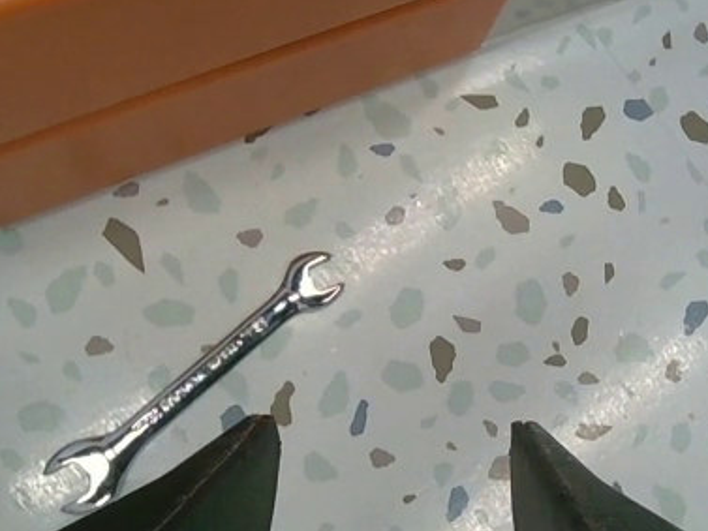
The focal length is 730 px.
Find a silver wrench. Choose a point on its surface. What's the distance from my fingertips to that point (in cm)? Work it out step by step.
Where the fingertips would meet: at (392, 432), depth ≈ 14.8 cm
Silver wrench: at (106, 455), depth ≈ 30.1 cm
Ahead = object depth − fingertip depth = 30.1 − 14.8 = 15.3 cm
Right of the fingertips ≈ -12.7 cm
Down from the fingertips ≈ 3.5 cm
Straight-line distance = √(ahead² + right² + down²) = √(15.3² + (-12.7)² + 3.5²) = 20.2 cm
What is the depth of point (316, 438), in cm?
31.9
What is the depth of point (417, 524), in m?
0.32
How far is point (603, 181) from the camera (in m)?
0.36
